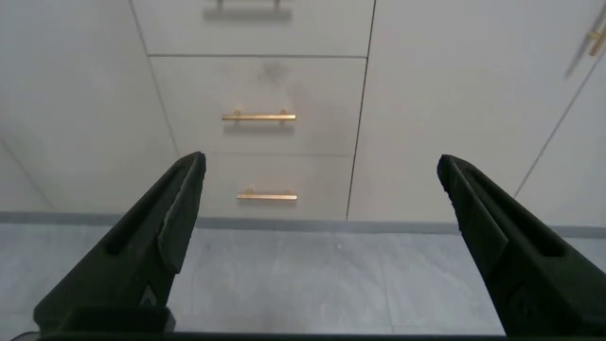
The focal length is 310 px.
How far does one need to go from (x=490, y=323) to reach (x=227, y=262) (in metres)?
0.675

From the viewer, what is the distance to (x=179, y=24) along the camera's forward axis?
1.827 feet

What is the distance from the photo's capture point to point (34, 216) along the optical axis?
967 millimetres

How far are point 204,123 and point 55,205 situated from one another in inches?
23.37

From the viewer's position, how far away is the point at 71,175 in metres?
0.828

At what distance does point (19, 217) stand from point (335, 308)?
1.014 meters

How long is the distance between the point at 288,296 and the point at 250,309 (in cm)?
9.9

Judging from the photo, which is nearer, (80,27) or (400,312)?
(80,27)

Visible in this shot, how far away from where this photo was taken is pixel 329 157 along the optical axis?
30.37 inches

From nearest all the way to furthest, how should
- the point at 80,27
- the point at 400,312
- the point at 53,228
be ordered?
the point at 80,27 → the point at 400,312 → the point at 53,228

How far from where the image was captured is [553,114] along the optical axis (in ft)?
2.291

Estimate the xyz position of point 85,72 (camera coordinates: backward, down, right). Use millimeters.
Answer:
(-622, -196, -431)

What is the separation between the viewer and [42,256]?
92.0 cm

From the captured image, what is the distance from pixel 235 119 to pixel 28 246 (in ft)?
2.673

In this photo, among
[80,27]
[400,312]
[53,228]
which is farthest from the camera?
[53,228]

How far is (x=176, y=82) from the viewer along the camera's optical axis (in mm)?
633

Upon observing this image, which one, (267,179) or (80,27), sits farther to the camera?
(267,179)

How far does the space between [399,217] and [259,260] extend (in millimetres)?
432

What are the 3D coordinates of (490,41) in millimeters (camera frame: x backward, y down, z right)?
(-587, -246, 365)

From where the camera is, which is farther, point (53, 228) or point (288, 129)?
point (53, 228)

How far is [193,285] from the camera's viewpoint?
2.706 ft

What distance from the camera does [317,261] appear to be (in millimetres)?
849

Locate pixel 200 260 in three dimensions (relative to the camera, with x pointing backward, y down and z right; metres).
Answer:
(-0.873, 0.258, -0.281)
